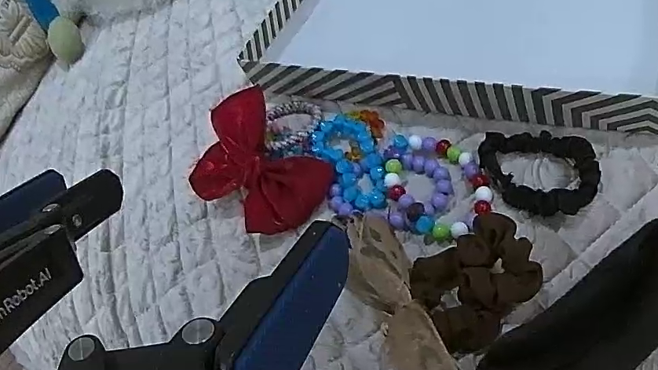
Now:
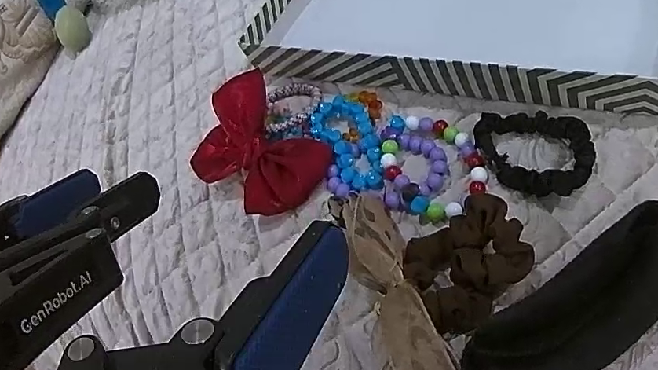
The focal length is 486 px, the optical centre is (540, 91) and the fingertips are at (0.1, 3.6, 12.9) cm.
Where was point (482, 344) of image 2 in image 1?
[493, 363]
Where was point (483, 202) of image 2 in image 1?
[491, 221]
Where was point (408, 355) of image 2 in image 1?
out of view
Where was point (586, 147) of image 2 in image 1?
[591, 166]
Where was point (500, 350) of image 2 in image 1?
[511, 369]
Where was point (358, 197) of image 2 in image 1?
[362, 216]
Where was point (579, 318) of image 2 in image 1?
[585, 339]
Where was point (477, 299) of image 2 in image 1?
[485, 318]
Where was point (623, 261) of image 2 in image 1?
[631, 279]
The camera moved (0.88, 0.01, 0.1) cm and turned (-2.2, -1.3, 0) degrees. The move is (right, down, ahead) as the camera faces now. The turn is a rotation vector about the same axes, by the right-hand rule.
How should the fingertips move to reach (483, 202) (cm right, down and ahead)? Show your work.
Match in image 1: (491, 221)
Lens distortion: small
Corrected for the turn = (491, 221) rotated by (2.2, 1.3, 0) degrees = (503, 201)
Shift in x = 503 − 483 = 20 px
Pixels from centre = 503 − 540 = -37 px
Depth = (focal length × move right − pixels from centre × move ahead) / shift = (486 × 0.88 − (-37) × 0.1) / 20 = (427.68 − (-3.7)) / 20 = 431.38 / 20 = 21.6 cm
Right of the camera = (x − centre x) × depth / focal length = (483 − 540) × 21.6 / 486 = -2.5 cm
Down from the camera = (y − centre y) × depth / focal length = (202 − 91) × 21.6 / 486 = 4.9 cm
Offset = (right, down, depth) − fingertips = (-2.5, 4.9, 21.6) − (0.1, 3.6, 12.9) = (-2.6, 1.3, 8.7) cm
Between the fingers? no
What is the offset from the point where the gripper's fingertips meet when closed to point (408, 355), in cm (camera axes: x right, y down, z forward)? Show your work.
Match in image 1: out of view, so can't triangulate
Depth ≈ 17.6 cm
Right of the camera ≈ -5.5 cm
Down from the camera ≈ 11.0 cm
Offset = (right, down, depth) − fingertips = (-5.5, 11.0, 17.6) − (0.1, 3.6, 12.9) = (-5.6, 7.4, 4.7) cm
Between the fingers? no
